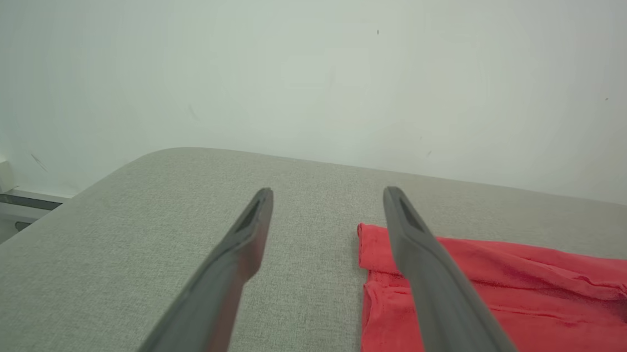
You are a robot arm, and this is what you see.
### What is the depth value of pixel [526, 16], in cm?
Around 53.2 centimetres.

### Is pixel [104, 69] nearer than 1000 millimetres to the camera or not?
Yes.

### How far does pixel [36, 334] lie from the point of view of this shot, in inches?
The depth is 7.4 inches.

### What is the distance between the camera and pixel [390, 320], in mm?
It's roughly 204 millimetres from the lens.

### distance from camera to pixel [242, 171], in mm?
It's roughly 436 millimetres from the lens.

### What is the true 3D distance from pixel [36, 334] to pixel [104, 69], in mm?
It comes to 630 millimetres.

